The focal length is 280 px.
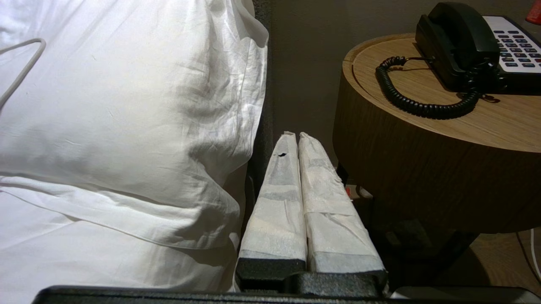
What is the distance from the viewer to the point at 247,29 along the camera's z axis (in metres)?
0.417

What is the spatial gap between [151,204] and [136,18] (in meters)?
0.235

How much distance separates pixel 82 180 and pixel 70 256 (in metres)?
0.074

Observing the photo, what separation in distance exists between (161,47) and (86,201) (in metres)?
0.189

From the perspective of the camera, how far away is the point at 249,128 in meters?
0.399

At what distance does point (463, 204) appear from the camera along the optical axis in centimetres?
36.9

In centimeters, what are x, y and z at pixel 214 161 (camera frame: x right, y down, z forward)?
(-6.9, 0.6, 32.3)

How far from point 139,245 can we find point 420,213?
1.232 ft

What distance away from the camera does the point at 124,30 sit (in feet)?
1.077

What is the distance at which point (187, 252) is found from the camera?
11.23 inches

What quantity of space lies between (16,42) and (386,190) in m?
0.526

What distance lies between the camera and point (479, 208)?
1.202 ft

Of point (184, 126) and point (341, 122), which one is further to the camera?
point (341, 122)

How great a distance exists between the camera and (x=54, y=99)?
0.274m

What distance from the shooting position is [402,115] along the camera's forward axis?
36.1cm

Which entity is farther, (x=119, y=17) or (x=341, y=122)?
(x=341, y=122)

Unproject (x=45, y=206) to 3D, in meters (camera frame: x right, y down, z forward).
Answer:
(-0.216, 0.048, 0.260)

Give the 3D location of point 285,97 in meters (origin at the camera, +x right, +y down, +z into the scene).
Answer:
(0.034, -0.170, 0.805)

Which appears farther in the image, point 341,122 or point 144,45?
point 341,122

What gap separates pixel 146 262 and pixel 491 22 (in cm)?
66.2

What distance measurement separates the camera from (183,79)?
0.312m
